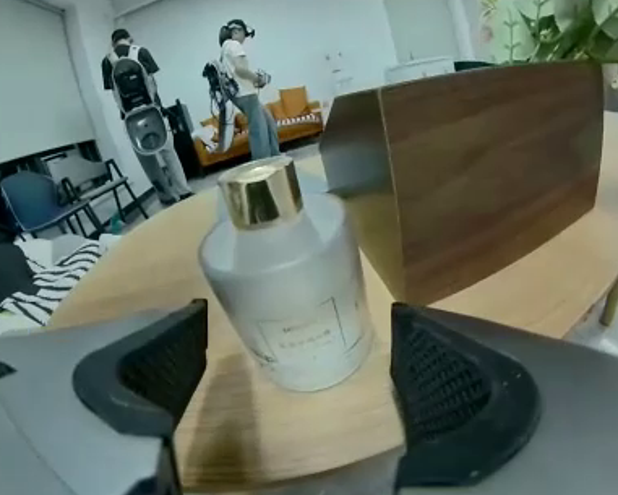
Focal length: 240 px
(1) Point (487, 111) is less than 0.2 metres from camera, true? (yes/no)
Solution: yes
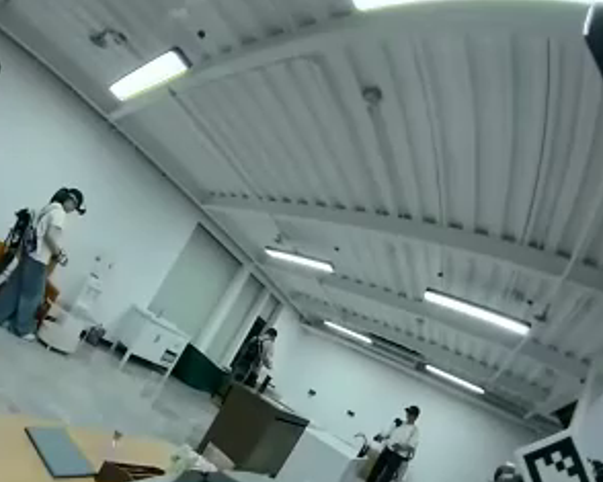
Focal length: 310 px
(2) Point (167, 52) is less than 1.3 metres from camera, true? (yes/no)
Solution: no
